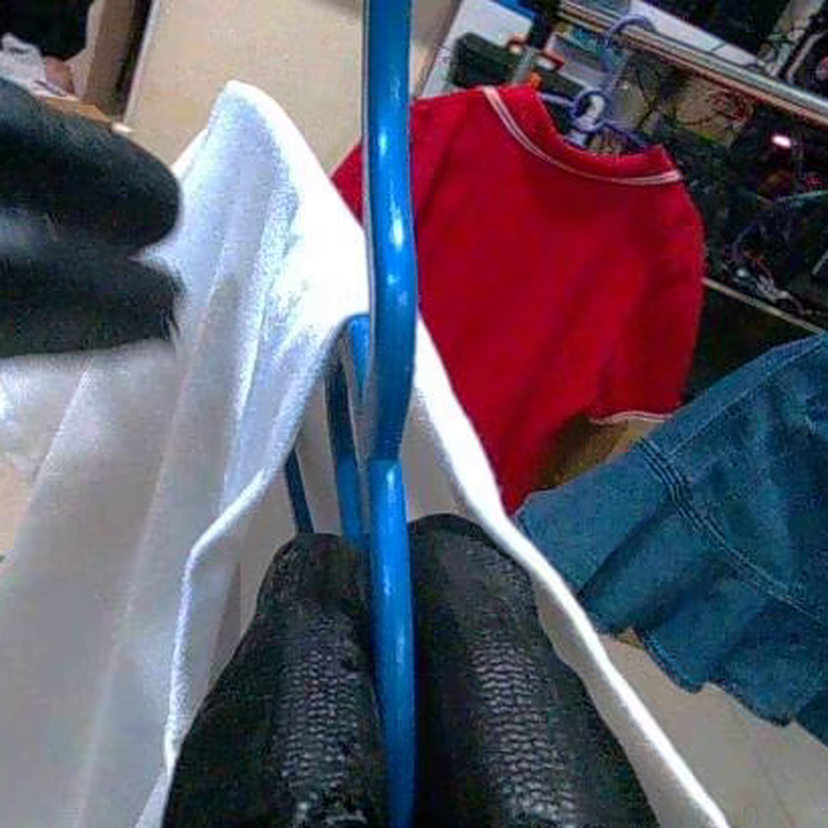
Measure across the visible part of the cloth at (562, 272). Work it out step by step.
Actual size ≈ 37.0 cm
Edges: (481, 90), (625, 411)
Size in pixels = √((625 - 481)² + (411 - 90)²) = 352 px
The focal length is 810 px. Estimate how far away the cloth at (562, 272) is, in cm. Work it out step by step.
Distance = focal length · actual size / size in pixels = 810 · 37.0 / 352 = 85.1 cm
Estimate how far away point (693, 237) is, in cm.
82.5
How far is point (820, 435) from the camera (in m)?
0.611
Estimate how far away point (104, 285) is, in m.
0.133
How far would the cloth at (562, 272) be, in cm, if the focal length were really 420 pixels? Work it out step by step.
Distance = focal length · actual size / size in pixels = 420 · 37.0 / 352 = 44.1 cm
